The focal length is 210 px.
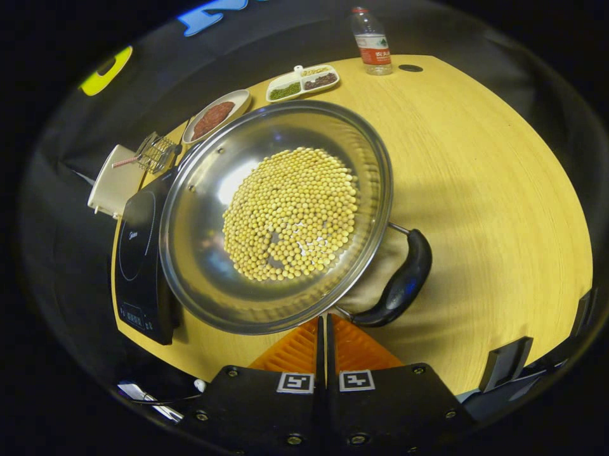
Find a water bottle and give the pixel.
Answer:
(372, 41)

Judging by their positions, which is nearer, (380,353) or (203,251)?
(380,353)

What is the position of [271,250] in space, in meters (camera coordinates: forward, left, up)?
(0.218, 0.036, -0.028)

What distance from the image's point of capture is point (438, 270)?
0.169 meters

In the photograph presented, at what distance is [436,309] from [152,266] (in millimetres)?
378

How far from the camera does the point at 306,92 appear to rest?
0.312 metres

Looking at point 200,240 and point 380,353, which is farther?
point 200,240

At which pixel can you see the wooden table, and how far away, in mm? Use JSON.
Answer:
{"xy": [484, 190], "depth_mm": 169}

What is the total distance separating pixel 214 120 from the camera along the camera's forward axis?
0.391 m

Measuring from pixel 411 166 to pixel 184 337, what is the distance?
449mm

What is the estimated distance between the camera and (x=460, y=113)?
20.3 centimetres

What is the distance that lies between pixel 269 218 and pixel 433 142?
9.61 inches

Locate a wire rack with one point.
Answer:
(156,152)

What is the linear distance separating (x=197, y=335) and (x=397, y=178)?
379 mm

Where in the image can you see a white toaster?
(117, 180)

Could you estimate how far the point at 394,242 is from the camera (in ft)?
0.636

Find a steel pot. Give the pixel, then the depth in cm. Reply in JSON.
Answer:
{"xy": [275, 215], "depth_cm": 22.7}

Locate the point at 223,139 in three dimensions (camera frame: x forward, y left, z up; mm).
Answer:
(245, 116, 140)

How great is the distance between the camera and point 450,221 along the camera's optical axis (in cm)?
17.9

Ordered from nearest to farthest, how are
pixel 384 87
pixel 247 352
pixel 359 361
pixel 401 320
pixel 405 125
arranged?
pixel 359 361, pixel 401 320, pixel 247 352, pixel 405 125, pixel 384 87

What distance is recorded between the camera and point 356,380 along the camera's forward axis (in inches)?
2.23

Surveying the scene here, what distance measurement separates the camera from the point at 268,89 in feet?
1.214

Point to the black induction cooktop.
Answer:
(139, 253)
